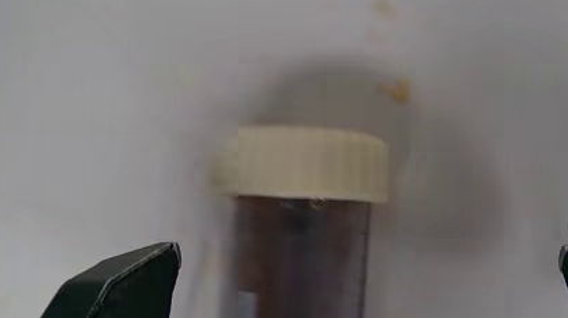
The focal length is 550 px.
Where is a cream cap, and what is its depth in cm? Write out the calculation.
Pixel: (301, 163)
Opposite edges: (299, 198), (303, 126)
Apparent size = √((303 − 299)² + (198 − 126)²) = 72 px
Real size ≈ 1.3 cm
Distance from the camera = focal length × real size ÷ apparent size = 550 × 1.3 ÷ 72 = 9.9 cm
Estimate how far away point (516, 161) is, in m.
0.117
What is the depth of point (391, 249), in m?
0.120
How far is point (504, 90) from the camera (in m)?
0.118
